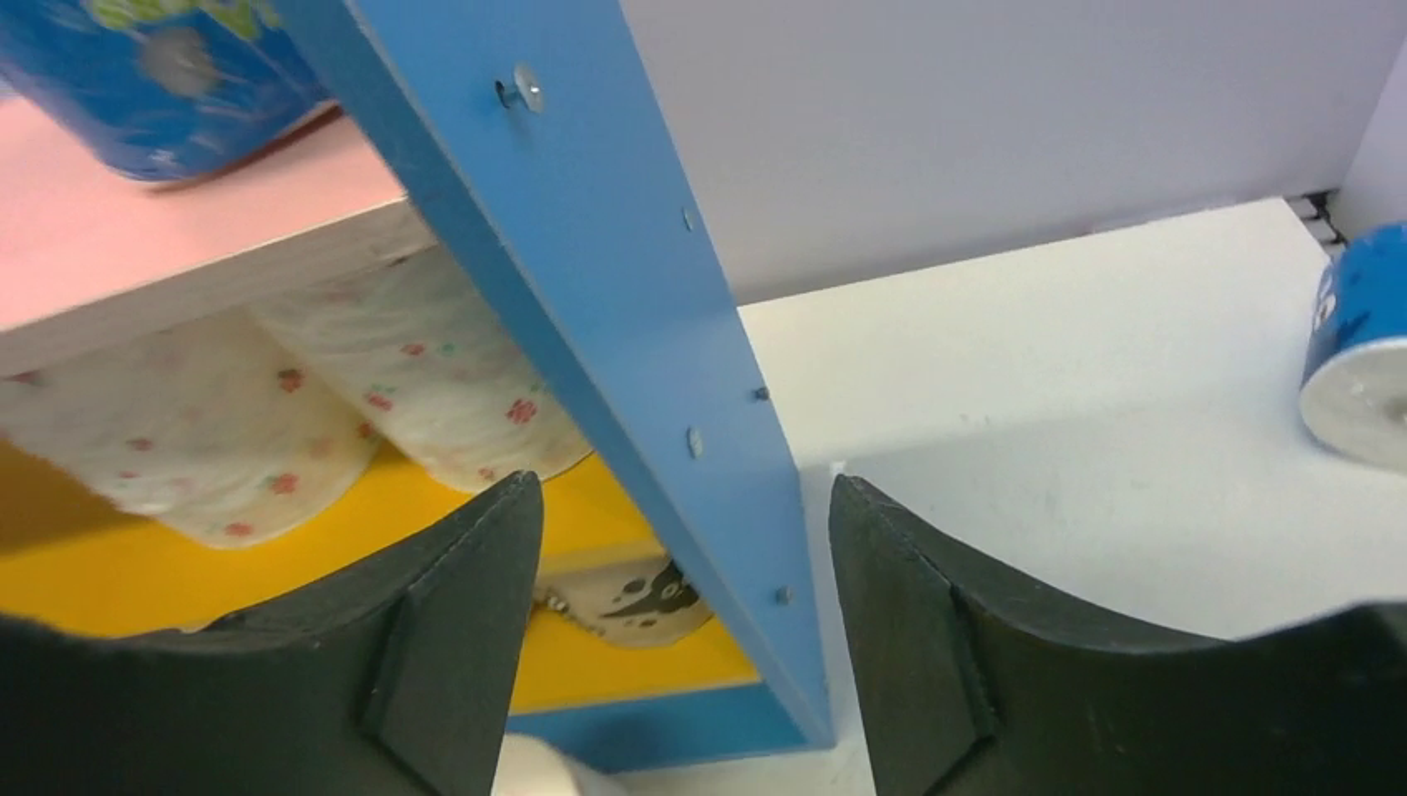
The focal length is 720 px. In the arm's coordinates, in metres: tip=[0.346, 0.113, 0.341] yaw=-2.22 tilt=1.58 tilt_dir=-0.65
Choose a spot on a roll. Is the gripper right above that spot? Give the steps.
Roll: at (1356, 364)
Going straight down, the gripper lands: below the picture
Gap right in the picture ≈ 0.285 m
Gap up in the picture ≈ 0.174 m
Picture right, in the arm's axes = (cos(yaw), sin(yaw)) = (cos(-2.22), sin(-2.22)) = (-0.605, -0.797)
Picture up, in the arm's axes = (-sin(yaw), cos(yaw)) = (0.797, -0.605)
Move = gap right × picture right + gap up × picture up = 0.285 × (-0.605, -0.797) + 0.174 × (0.797, -0.605) = (-0.034, -0.332) m
Target = tip + move = (0.346, 0.113) + (-0.034, -0.332) = (0.312, -0.219) m
Distance to move = √((-0.034)² + (-0.332)²) = 0.334 m
Lined up (within 0.02 m)? 0.334 ≥ 0.02, so no
